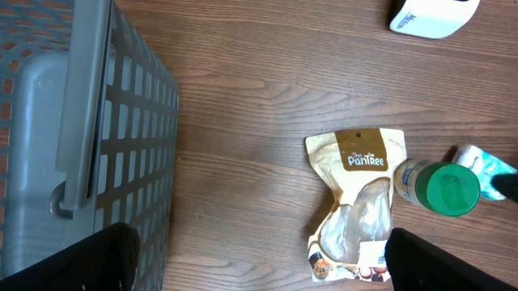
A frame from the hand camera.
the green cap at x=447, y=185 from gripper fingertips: 32.3 centimetres
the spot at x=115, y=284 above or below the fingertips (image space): below
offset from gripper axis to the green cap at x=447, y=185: right 23.0 centimetres, down 11.2 centimetres
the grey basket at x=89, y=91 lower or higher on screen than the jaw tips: higher
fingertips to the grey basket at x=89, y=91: left 8.3 centimetres, up 4.0 centimetres, forward 5.5 centimetres
